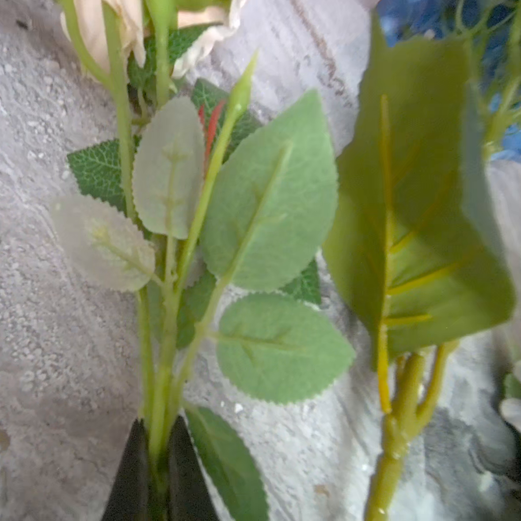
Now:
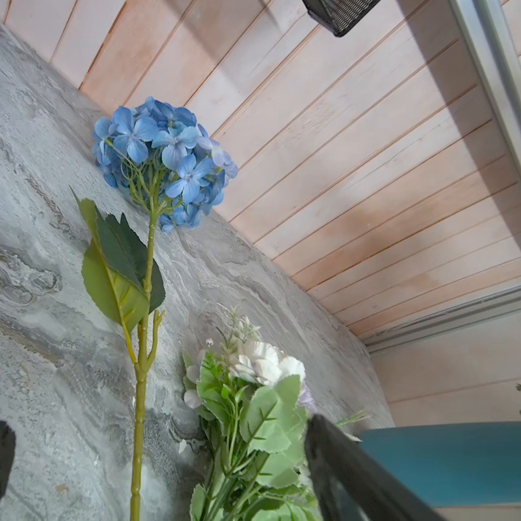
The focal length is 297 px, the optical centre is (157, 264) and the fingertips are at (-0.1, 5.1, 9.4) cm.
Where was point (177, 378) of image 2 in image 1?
[486, 371]
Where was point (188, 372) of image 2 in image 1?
[518, 368]
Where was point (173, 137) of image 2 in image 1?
out of view
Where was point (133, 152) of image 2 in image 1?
out of view
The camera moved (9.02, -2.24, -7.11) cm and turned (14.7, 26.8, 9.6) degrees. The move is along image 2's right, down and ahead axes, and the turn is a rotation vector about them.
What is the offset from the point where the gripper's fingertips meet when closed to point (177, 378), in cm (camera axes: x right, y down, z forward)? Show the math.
Same point in image 1: (486, 371)
Lens distortion: small
With the camera's turn undone = (486, 371) rotated by (-14.7, -26.8, -9.6) degrees = (301, 381)
Shift in x = 301 - 177 = 124 px
Pixels from centre = 301 - 157 = 144 px
Depth = (focal length * move right - pixels from centre * move ahead) / shift = (297 * 9.02 - 144 * (-7.11)) / 124 = (2678.94 - (-1023.84)) / 124 = 3702.78 / 124 = 29.9 cm
Right of the camera ≈ 2.0 cm
Down from the camera ≈ 10.7 cm
From the fingertips = (right, down, depth) - fingertips = (2.0, 10.7, 29.9) - (-0.1, 5.1, 9.4) = (2.1, 5.6, 20.5) cm
Between the fingers? no
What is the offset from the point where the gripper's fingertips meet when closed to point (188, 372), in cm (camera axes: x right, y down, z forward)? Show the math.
Same point in image 1: (518, 368)
Lens distortion: small
With the camera's turn undone = (518, 368) rotated by (-14.7, -26.8, -9.6) degrees = (315, 372)
Shift in x = 315 - 188 = 127 px
Pixels from centre = 315 - 157 = 158 px
Depth = (focal length * move right - pixels from centre * move ahead) / shift = (297 * 9.02 - 158 * (-7.11)) / 127 = (2678.94 - (-1123.38)) / 127 = 3802.32 / 127 = 29.9 cm
Right of the camera ≈ 3.1 cm
Down from the camera ≈ 10.2 cm
From the fingertips = (right, down, depth) - fingertips = (3.1, 10.2, 29.9) - (-0.1, 5.1, 9.4) = (3.2, 5.1, 20.5) cm
Between the fingers? no
